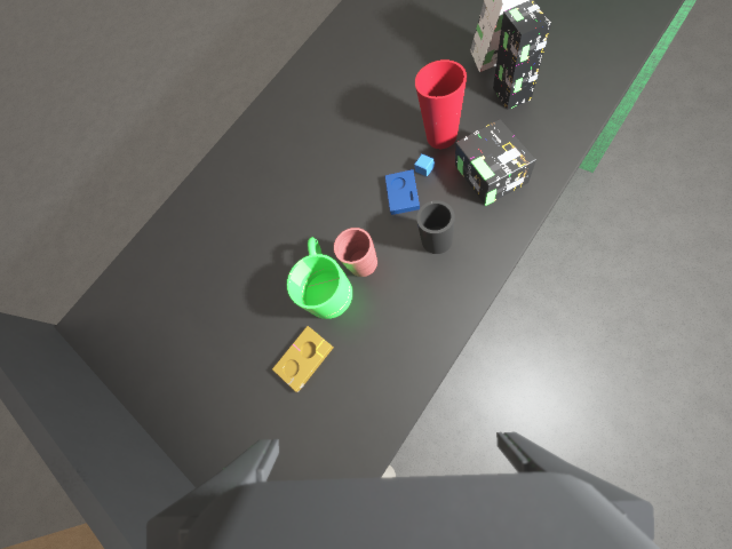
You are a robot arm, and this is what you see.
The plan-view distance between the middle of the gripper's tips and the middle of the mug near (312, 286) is 22.4cm.
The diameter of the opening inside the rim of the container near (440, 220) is 4.0cm.
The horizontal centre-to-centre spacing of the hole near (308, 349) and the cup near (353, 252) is 15.0cm.
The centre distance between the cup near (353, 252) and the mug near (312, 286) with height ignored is 7.0cm.
